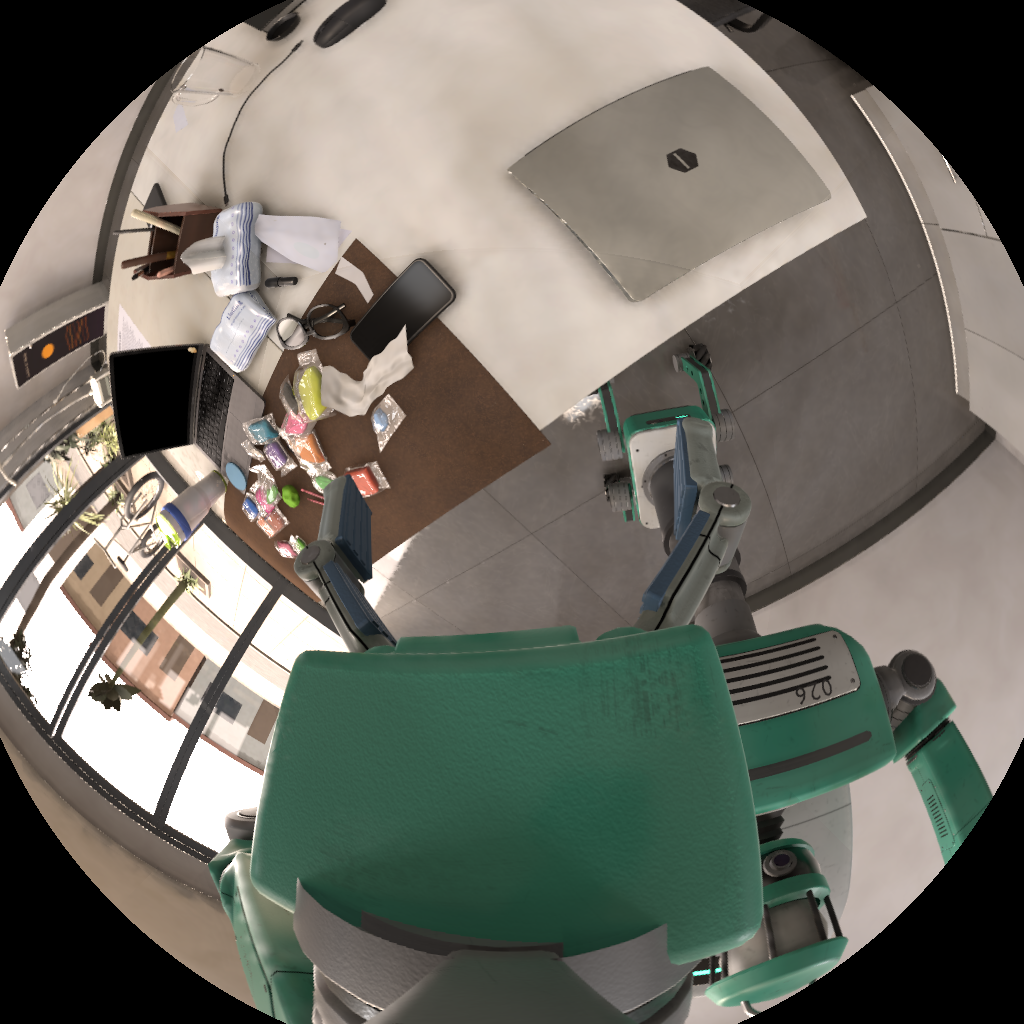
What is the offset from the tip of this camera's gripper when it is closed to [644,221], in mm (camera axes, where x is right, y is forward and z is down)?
(130, 98, -265)

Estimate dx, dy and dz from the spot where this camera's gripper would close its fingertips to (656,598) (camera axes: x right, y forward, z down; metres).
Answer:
(0.030, -0.064, 0.035)

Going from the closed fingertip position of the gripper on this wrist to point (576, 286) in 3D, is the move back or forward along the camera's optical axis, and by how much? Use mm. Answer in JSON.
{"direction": "forward", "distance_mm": 189}

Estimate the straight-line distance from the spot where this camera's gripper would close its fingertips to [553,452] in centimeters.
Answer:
119.2

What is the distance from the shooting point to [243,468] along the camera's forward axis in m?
0.571

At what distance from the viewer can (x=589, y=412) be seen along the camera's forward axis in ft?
3.800

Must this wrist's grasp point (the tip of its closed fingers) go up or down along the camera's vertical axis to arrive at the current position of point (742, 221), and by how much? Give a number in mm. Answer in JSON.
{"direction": "up", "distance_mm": 270}

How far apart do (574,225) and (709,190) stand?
0.497ft

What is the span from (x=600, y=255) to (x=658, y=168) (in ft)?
0.418

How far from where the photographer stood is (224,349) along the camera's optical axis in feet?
1.217

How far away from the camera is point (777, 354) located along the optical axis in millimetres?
848

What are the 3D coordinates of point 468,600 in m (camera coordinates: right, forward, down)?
(-0.265, 1.998, 0.540)

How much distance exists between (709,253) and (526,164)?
8.22 inches

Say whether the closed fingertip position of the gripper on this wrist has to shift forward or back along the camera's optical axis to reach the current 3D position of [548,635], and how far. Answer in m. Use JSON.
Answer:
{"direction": "back", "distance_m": 0.075}

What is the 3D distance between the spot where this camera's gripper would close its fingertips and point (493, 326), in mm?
311

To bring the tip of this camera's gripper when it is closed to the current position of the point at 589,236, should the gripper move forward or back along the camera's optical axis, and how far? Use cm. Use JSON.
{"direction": "forward", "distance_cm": 12.3}

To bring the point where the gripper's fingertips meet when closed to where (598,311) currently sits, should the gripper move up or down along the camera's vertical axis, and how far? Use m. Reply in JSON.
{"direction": "up", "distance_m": 0.211}

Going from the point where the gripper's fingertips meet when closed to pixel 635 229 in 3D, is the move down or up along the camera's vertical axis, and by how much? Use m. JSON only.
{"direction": "up", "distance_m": 0.258}

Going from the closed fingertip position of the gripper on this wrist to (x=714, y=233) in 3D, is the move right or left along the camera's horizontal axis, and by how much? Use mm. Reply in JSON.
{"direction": "right", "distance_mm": 199}

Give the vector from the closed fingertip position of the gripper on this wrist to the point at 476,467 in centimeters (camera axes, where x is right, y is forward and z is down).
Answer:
(-5.1, 36.4, -4.8)
